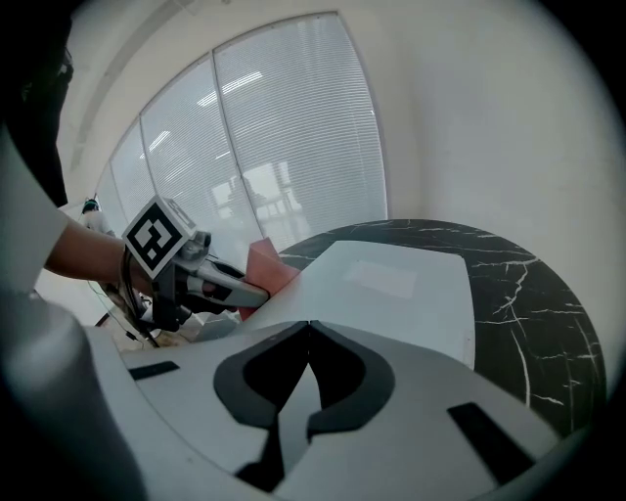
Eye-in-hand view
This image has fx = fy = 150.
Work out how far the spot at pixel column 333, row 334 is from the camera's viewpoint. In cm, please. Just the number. 8.3
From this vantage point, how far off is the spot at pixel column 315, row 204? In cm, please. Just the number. 113.3
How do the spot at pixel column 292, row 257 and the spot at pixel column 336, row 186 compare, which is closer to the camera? spot at pixel column 292, row 257
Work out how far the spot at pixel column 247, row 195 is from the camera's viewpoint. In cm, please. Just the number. 112.2
